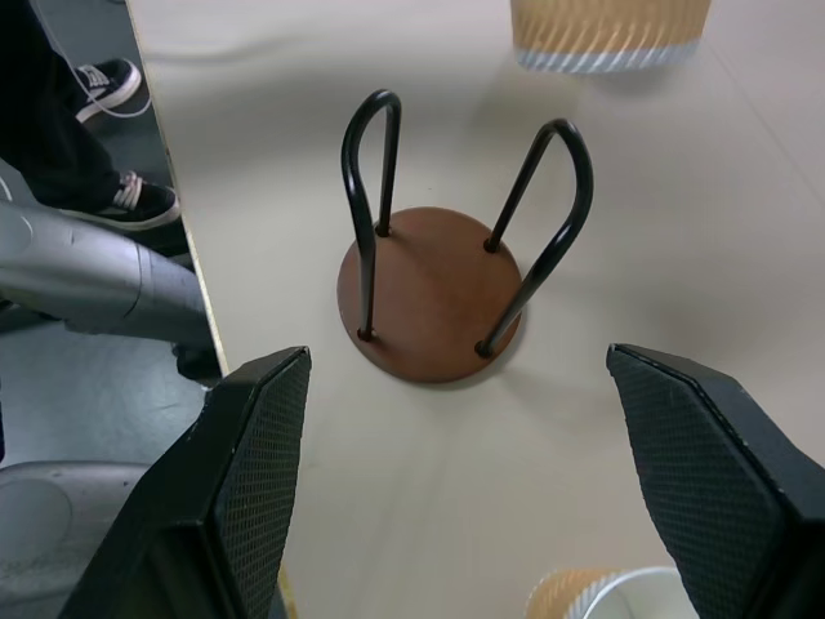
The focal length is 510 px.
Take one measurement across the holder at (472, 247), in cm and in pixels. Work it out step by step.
Physical size ≈ 7.5 cm
Opposite edges: (354, 228), (558, 261)
Apparent size = sqrt((558 - 354)^2 + (261 - 228)^2) = 207 px
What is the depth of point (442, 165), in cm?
33.6
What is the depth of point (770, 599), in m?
0.061
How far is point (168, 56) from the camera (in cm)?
34.8
